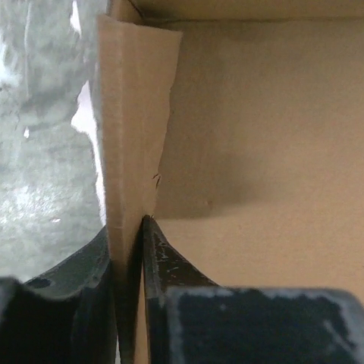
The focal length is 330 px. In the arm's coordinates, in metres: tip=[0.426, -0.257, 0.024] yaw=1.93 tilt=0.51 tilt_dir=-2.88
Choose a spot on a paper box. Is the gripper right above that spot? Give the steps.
Paper box: pixel (137, 113)
Where the gripper would land: (134, 215)
Offset right in the image ≈ 0.001 m
Offset up in the image ≈ 0.055 m
Image right, in the arm's axes = (cos(yaw), sin(yaw)) = (cos(1.93), sin(1.93)) = (-0.352, 0.936)
Image up, in the arm's axes = (-sin(yaw), cos(yaw)) = (-0.936, -0.352)
Move = offset right * image right + offset up * image up = 0.001 * (-0.352, 0.936) + 0.055 * (-0.936, -0.352) = (-0.052, -0.018) m
Target = tip + move = (0.426, -0.257) + (-0.052, -0.018) = (0.374, -0.275) m
Distance to move = sqrt((-0.052)^2 + (-0.018)^2) = 0.055 m
Lined up (within 0.02 m)? 0.055 >= 0.02, so no
